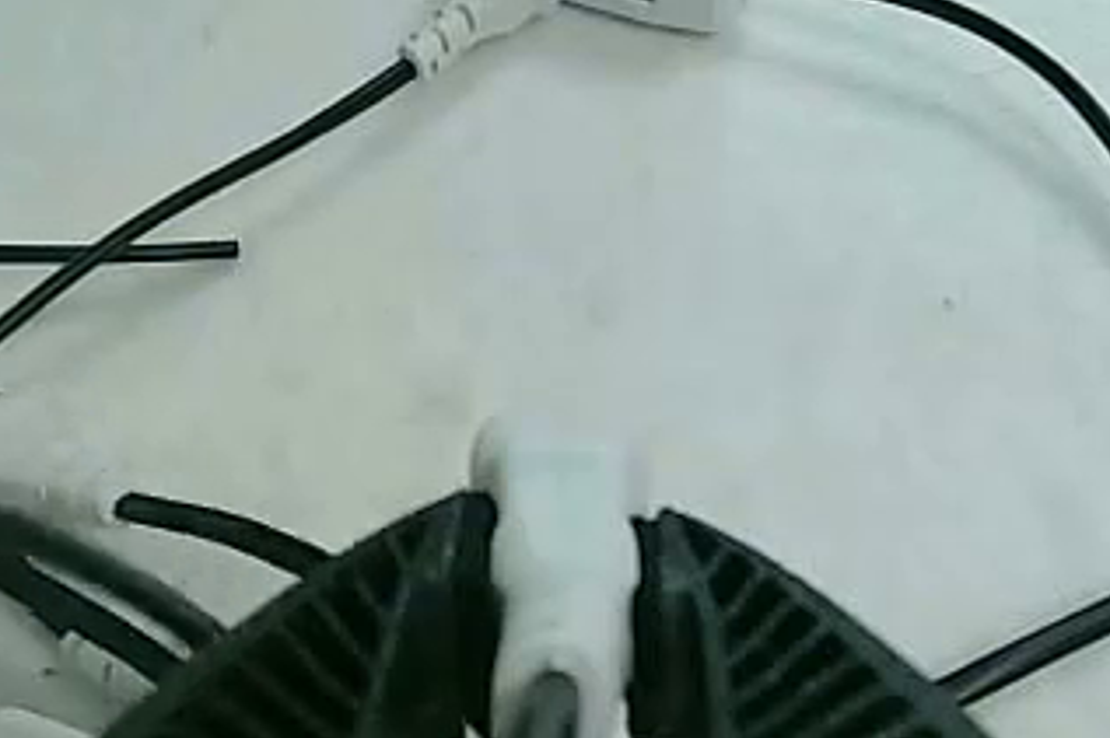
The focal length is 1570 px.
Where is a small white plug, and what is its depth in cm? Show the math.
Pixel: (562, 550)
Endpoints: (502, 596), (632, 596)
Apparent span = 632 - 502 = 130 px
Real span: about 1.0 cm
Distance = focal length * real span / apparent span = 1570 * 1.0 / 130 = 12.1 cm
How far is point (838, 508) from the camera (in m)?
0.255
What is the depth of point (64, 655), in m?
0.243
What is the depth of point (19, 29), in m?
0.321
